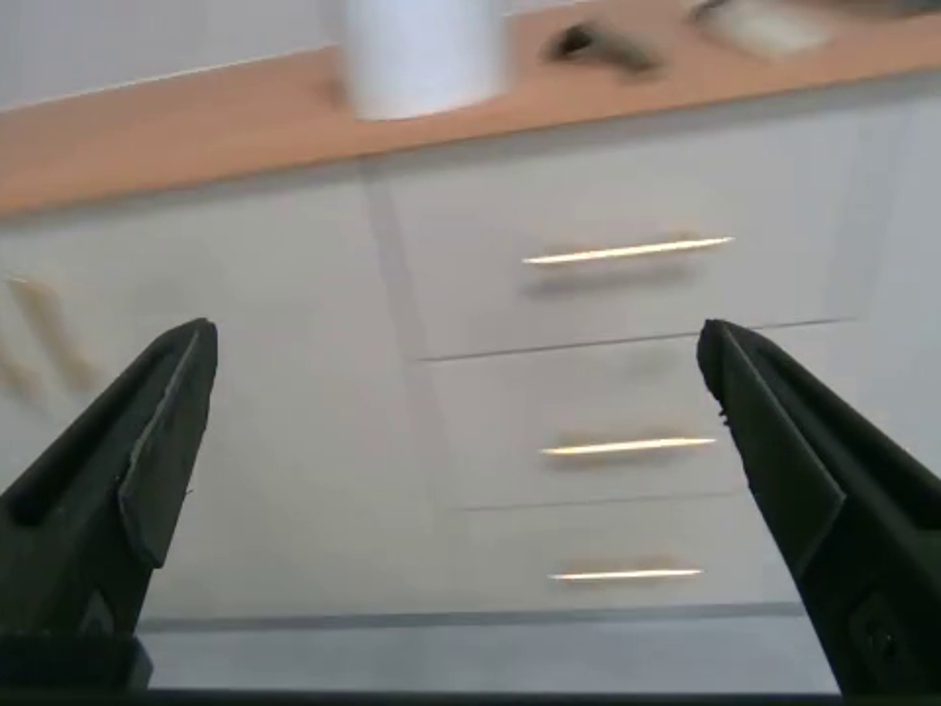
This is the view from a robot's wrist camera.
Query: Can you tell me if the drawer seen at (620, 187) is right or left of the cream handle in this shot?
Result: right
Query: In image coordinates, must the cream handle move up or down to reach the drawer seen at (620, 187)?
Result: up
